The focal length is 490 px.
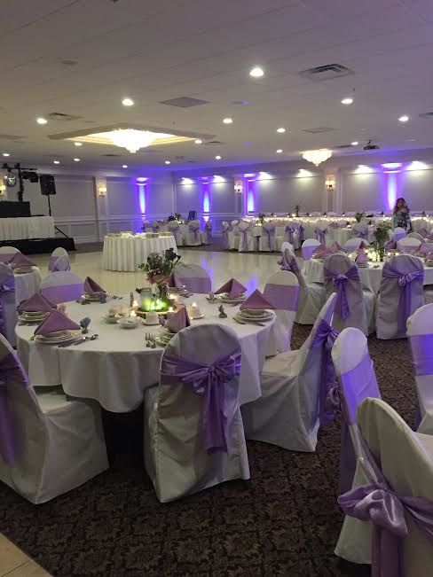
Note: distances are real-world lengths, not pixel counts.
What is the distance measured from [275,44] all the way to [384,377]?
321 cm

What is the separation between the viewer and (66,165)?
17938 millimetres

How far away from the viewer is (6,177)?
54.1ft

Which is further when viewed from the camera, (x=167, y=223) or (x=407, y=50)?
(x=167, y=223)

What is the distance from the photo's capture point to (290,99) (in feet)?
23.1

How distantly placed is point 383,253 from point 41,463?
510cm

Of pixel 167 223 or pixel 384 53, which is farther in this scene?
pixel 167 223

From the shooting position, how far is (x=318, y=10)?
3.77 meters

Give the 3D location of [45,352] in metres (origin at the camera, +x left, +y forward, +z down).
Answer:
(0.96, 2.75, 0.36)

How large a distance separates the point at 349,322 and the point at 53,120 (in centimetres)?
614

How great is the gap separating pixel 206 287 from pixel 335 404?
2619mm

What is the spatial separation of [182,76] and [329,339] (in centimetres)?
400

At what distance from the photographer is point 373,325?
564 cm

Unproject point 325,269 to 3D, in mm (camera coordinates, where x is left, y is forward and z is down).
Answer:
(-1179, 5293, -212)

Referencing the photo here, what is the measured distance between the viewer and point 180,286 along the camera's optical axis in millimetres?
4078

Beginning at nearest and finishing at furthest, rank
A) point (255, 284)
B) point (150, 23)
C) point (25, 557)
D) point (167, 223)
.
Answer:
1. point (25, 557)
2. point (150, 23)
3. point (255, 284)
4. point (167, 223)

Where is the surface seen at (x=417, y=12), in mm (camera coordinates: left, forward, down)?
(-1599, 3883, -2196)

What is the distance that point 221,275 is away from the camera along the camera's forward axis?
10164 mm

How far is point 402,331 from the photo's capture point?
5391 millimetres

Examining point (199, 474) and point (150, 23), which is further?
point (150, 23)

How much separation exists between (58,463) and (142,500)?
1.61 ft

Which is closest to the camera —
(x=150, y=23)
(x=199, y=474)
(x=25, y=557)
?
(x=25, y=557)

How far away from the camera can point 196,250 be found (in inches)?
618
